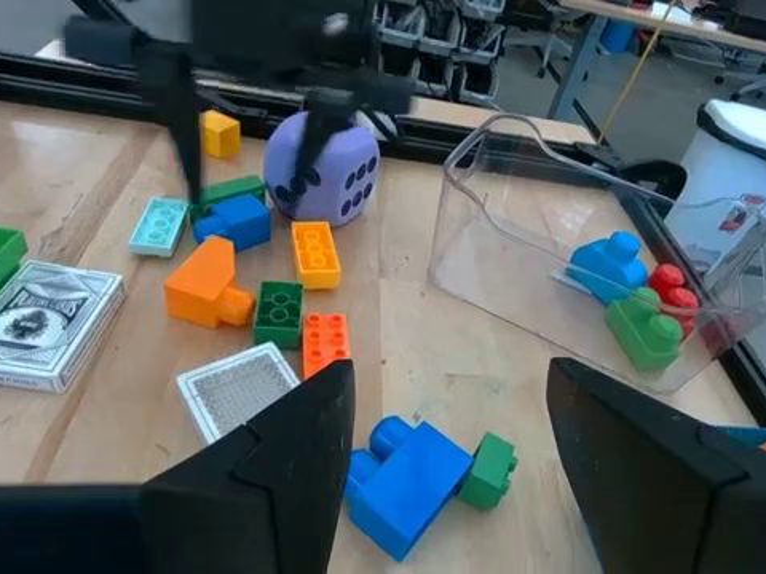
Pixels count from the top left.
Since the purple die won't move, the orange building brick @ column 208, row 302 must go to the right in the image to meet it.
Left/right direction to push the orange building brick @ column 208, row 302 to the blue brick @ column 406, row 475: right.
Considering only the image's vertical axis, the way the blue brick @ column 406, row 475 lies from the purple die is down.
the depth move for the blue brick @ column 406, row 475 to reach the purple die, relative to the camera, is farther
